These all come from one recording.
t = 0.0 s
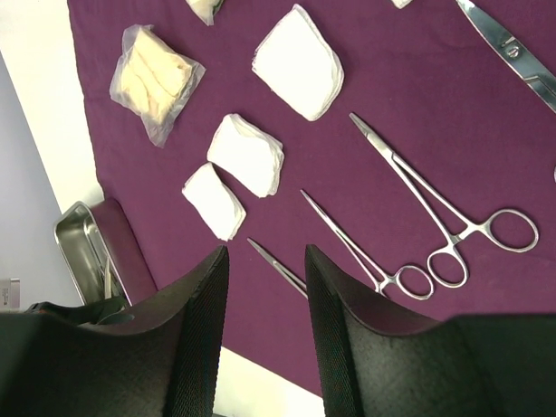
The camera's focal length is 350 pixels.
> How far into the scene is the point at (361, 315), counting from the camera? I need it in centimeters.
8.1
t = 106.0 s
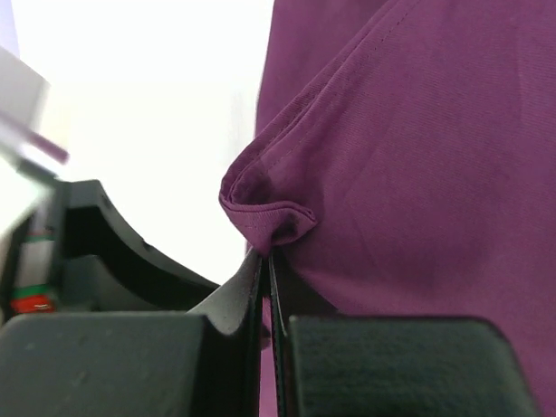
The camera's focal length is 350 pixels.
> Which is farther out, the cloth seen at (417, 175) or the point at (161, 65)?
point at (161, 65)
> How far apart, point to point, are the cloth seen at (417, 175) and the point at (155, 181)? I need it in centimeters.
23.8
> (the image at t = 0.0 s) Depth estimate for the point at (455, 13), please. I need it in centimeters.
20.2
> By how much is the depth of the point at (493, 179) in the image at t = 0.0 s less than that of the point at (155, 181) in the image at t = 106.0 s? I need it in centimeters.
9.8
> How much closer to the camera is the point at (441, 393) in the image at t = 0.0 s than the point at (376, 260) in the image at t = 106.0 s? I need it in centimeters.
11.0
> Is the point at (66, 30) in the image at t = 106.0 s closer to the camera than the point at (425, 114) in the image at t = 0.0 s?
No
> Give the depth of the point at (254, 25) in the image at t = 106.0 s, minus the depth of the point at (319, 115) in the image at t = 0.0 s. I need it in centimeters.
-4.5
